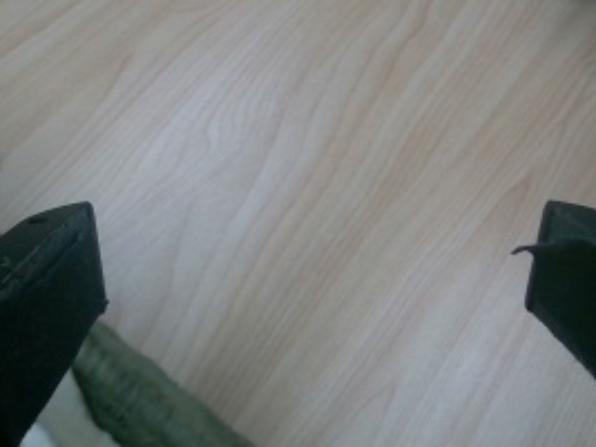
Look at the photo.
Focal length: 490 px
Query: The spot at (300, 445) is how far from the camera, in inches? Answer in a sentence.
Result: The camera sees the spot at (300, 445) at a depth of 8.4 in.
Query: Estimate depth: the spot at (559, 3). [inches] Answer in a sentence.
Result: From the lens, the spot at (559, 3) is about 13.5 in away.
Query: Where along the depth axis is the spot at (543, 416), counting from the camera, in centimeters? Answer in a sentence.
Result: From where the picture was taken, the spot at (543, 416) is about 23.0 cm away.
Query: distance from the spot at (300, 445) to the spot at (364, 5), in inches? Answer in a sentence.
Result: The 3D distance between the spot at (300, 445) and the spot at (364, 5) comes to 10.7 in.
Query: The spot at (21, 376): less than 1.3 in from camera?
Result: no
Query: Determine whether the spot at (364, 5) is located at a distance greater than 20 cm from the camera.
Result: yes
